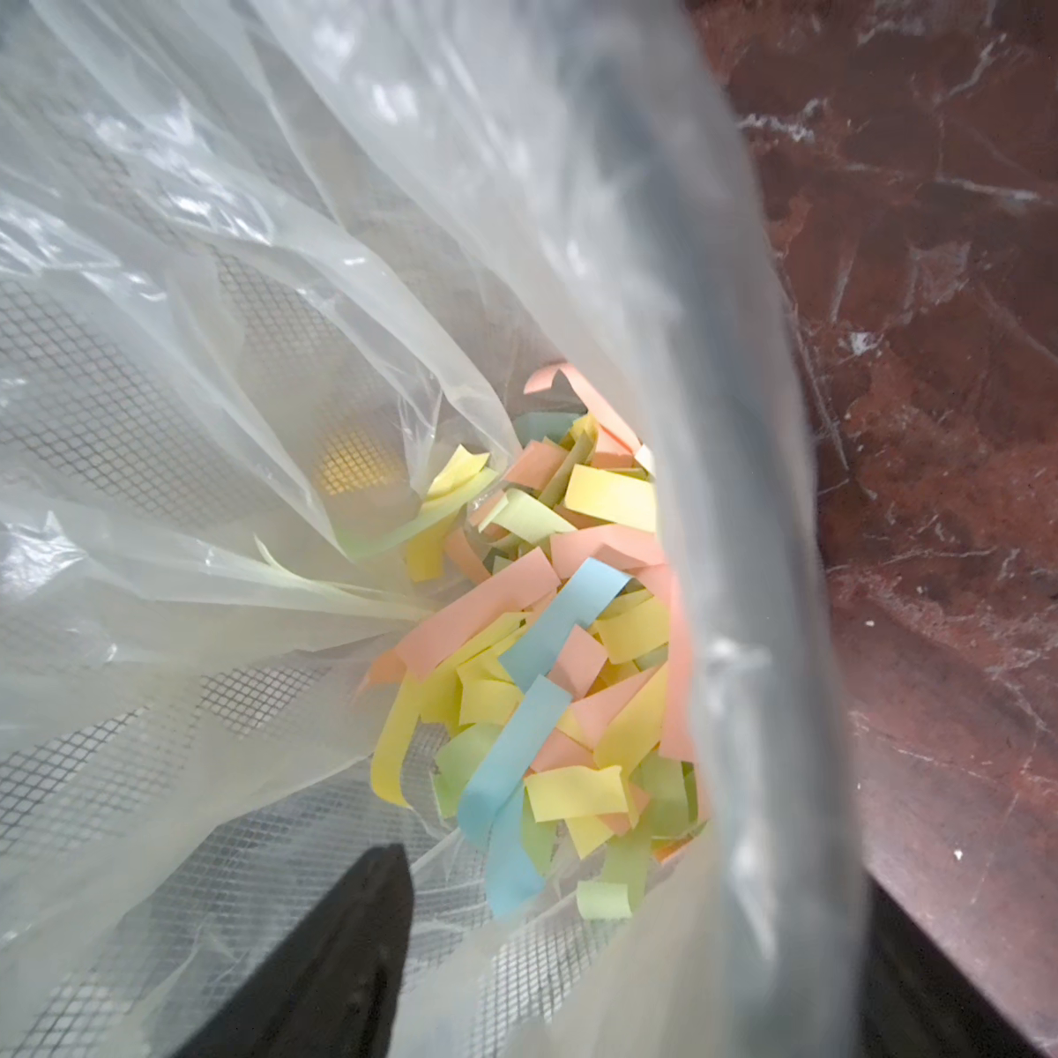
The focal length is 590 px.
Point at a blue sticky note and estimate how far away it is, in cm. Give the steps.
Location: (595, 585)
Edge pixels: (511, 678), (610, 567)
Apparent size = √((610 − 511)² + (678 − 567)²) = 149 px
Physical size ≈ 6.0 cm
Distance = focal length × physical size / apparent size = 590 × 6.0 / 149 = 23.8 cm
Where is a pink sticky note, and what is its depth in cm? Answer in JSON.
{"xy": [525, 582], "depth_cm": 26.0}
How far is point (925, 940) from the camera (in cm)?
7.1
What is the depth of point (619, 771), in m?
0.219
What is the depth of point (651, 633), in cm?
24.8
